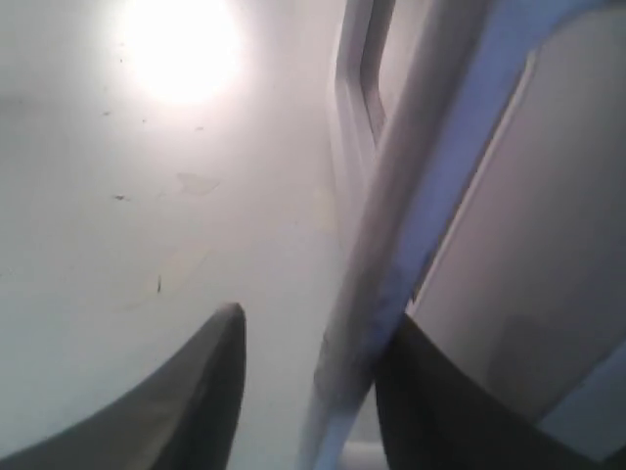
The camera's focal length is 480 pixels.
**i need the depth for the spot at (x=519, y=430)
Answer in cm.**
About 7.1 cm from the camera.

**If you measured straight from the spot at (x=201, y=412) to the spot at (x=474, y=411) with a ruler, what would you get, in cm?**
Around 4.2 cm, point to point.

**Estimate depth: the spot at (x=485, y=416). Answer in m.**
Looks like 0.074 m.

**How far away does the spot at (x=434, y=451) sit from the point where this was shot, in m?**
That's 0.073 m.

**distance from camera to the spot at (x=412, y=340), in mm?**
It's 99 mm away.

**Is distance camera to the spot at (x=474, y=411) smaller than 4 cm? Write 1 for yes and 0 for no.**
0

